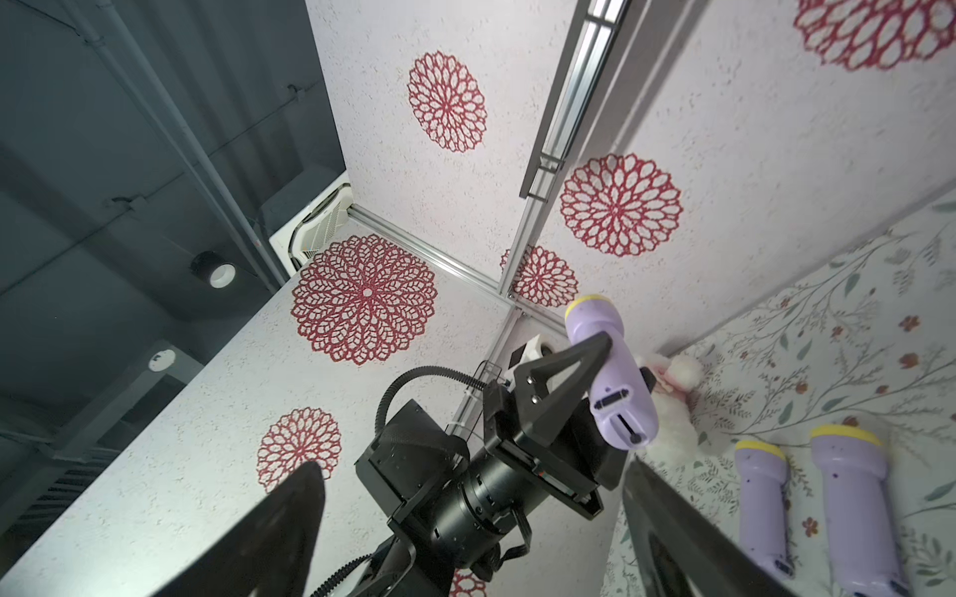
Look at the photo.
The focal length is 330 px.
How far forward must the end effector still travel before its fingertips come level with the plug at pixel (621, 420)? 2.9 in.
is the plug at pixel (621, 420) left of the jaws No.
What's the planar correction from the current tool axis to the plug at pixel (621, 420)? Right: 3.2 in, then down: 2.1 in.
